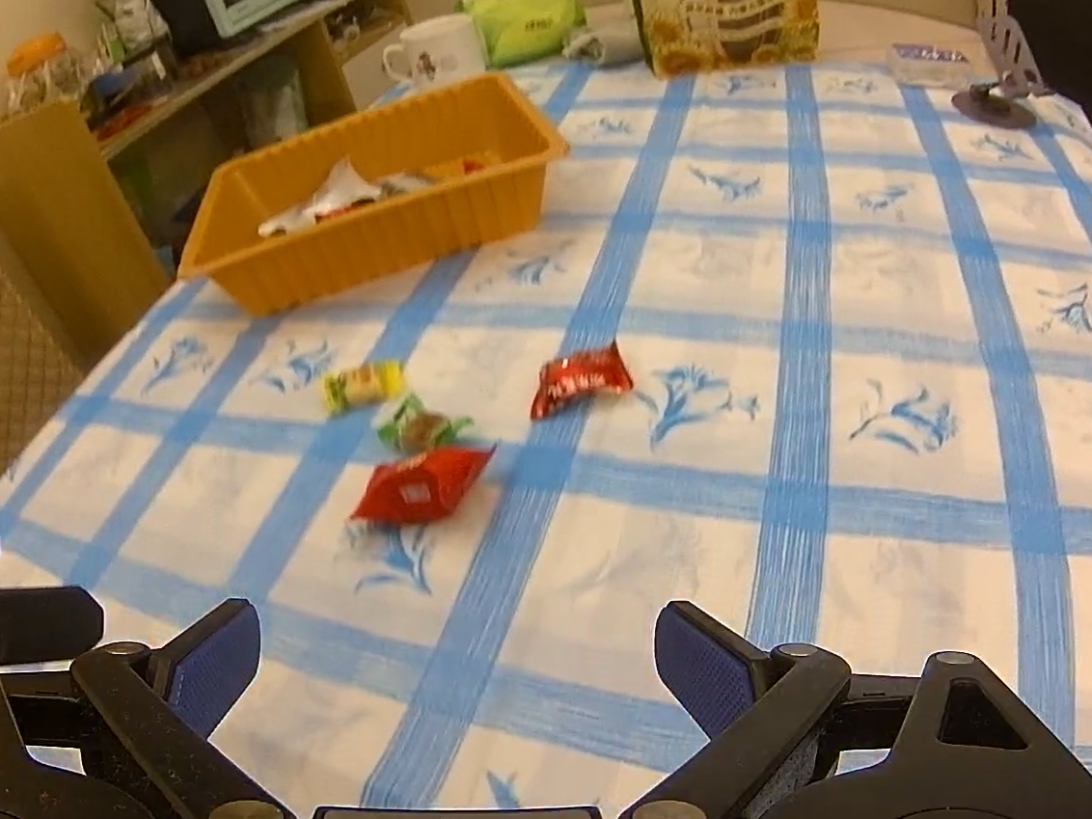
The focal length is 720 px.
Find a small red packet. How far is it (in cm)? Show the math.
Pixel: (412, 491)
Endpoints: (357, 507), (482, 470)
Span in pixels = sqrt((482 - 357)**2 + (507 - 470)**2) = 130 px
True span ~ 6.0 cm
Depth = focal length * true span / span in pixels = 720 * 6.0 / 130 = 33.2 cm
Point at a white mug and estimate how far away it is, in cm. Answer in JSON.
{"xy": [439, 51], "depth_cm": 69.4}
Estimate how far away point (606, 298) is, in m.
0.418
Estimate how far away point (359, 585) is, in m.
0.322
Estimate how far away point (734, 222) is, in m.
0.442
